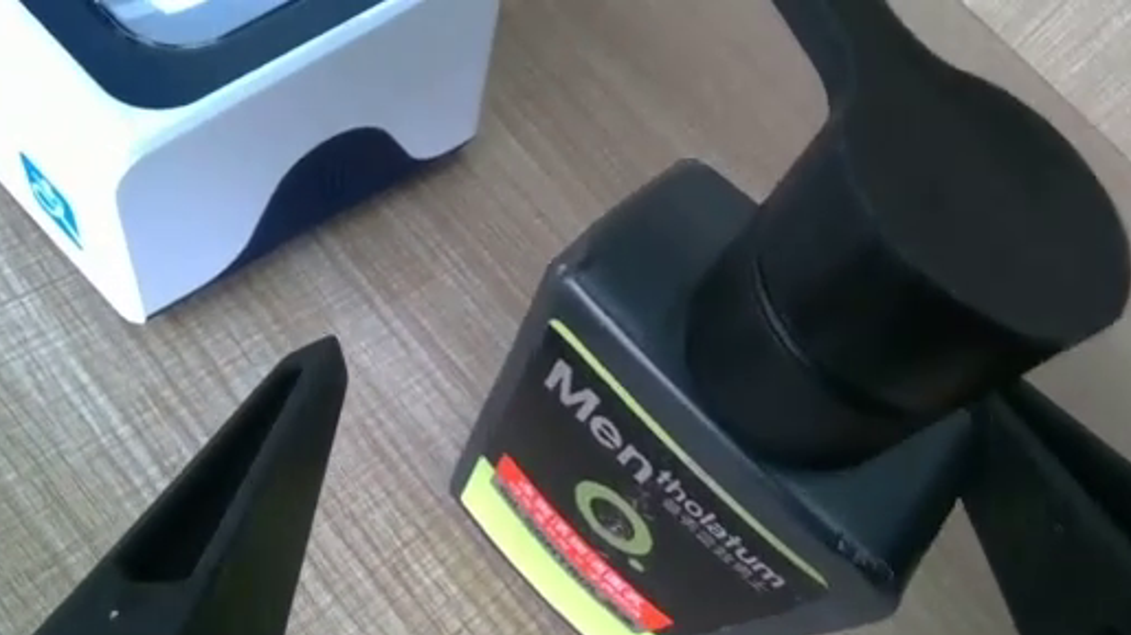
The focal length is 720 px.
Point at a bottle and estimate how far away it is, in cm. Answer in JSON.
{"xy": [708, 480], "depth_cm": 9.3}
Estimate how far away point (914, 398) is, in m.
0.07
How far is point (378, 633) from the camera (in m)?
0.15
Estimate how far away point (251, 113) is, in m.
0.14
